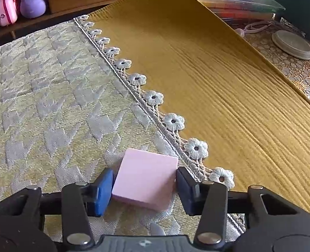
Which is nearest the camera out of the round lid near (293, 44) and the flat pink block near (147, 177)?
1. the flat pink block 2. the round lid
1.
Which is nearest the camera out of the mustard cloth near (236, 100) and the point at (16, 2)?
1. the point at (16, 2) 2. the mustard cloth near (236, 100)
2.
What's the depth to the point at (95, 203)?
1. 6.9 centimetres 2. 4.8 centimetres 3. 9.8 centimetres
3.
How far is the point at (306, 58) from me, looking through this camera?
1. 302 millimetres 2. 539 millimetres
1.
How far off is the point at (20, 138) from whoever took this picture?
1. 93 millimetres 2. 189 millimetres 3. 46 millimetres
2.
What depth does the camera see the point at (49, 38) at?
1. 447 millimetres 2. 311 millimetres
2.
